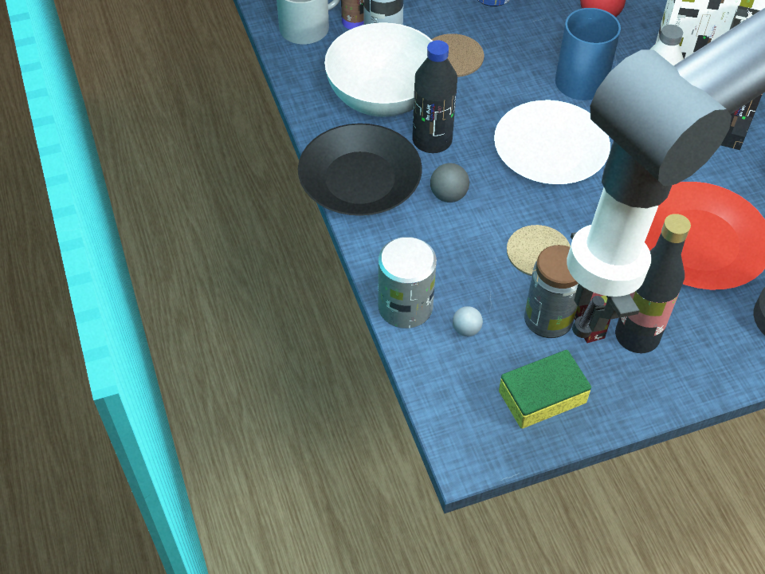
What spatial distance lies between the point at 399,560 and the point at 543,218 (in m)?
0.807

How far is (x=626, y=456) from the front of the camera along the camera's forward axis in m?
2.152

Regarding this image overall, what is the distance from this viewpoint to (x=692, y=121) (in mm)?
779

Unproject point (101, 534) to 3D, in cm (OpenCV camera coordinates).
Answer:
(-53.8, 47.4, 204.8)

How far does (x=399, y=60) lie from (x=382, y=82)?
0.046 meters

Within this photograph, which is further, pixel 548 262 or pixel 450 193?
pixel 450 193

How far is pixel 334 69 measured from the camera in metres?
1.665

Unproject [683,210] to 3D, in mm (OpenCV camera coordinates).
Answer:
(435, -110, 1544)

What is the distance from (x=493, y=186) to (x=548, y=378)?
1.170 feet

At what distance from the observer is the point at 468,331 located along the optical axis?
4.571 feet

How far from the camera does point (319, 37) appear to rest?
175.6 cm

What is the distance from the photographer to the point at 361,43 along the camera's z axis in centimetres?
169.6

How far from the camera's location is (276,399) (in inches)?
87.63

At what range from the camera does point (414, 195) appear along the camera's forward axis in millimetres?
1564

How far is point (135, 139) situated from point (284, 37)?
39.52 inches

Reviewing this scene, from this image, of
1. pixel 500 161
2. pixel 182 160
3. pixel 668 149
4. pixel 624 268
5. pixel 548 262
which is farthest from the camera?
pixel 182 160

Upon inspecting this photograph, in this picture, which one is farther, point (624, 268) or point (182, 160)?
point (182, 160)
